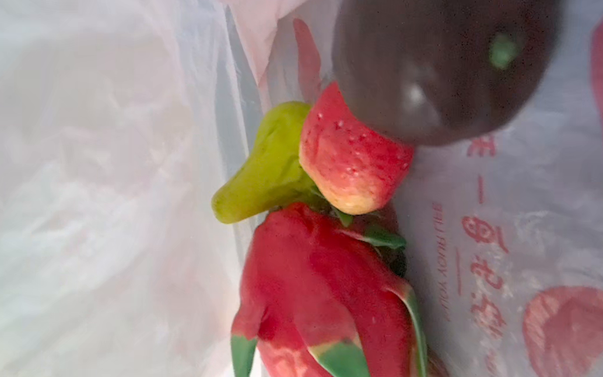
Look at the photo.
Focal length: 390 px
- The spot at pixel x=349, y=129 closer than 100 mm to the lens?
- No.
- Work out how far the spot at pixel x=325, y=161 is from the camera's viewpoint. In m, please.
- 0.187 m.
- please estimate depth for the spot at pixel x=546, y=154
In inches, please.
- 5.1 in.
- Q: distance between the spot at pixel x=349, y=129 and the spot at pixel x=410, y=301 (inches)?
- 3.8 in.
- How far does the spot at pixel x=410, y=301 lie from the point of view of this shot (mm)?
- 212 mm.
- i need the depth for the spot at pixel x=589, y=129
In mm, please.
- 115 mm.
